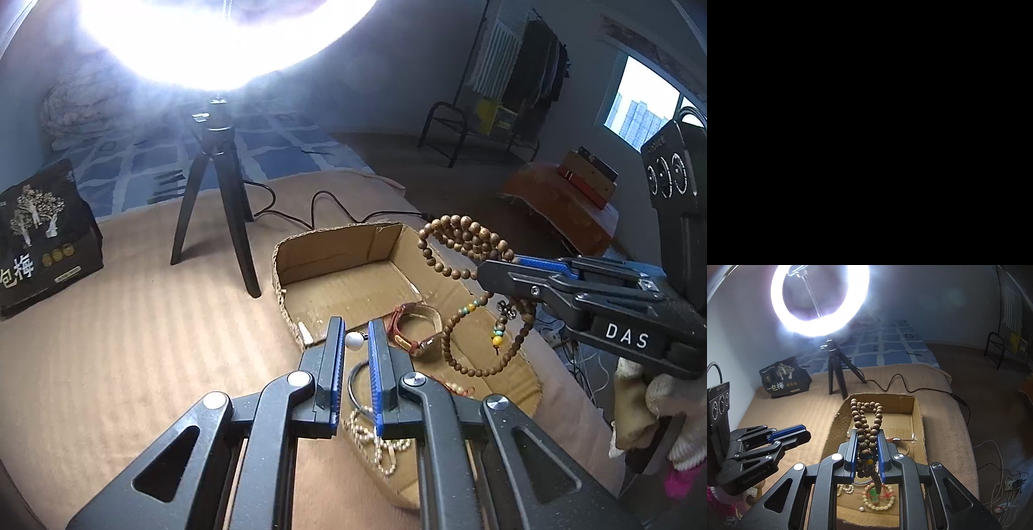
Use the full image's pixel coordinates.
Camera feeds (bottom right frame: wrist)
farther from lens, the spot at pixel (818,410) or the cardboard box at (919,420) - The spot at pixel (818,410)
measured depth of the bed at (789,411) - 40 centimetres
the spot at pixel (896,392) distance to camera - 37 centimetres
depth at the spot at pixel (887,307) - 110 centimetres
